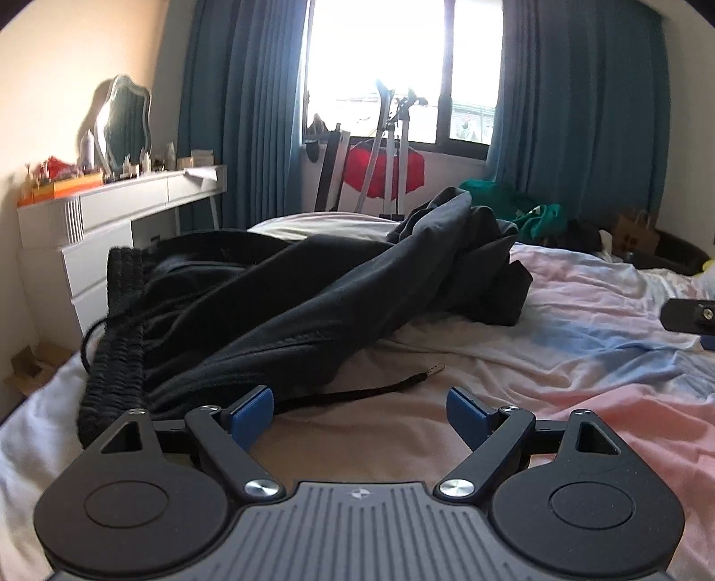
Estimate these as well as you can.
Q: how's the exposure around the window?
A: really bright, mostly blown out
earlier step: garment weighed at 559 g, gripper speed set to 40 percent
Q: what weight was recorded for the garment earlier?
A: 559 g
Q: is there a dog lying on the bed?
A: no, there isn't
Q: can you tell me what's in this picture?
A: a dark garment with a drawstring is spread on a bed in front of a gripper, with a white dresser with a mirror, blue curtains and a bright window behind it.
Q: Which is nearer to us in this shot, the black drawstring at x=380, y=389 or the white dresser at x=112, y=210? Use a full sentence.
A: Comparing the black drawstring at x=380, y=389 and the white dresser at x=112, y=210, the smaller distance from the camera belongs to the black drawstring.
